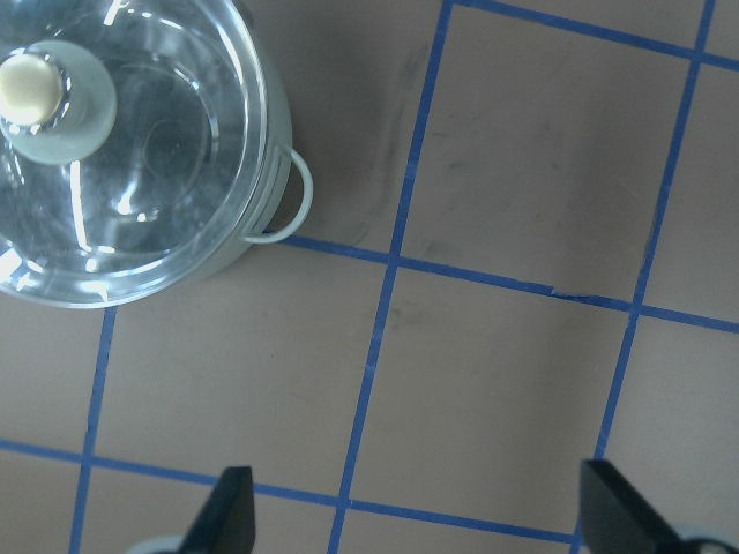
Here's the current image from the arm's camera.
From the camera's view, the beige knob is located, with respect to the hand, on the left.
Side of the lid the gripper is on (as seen in the image): right
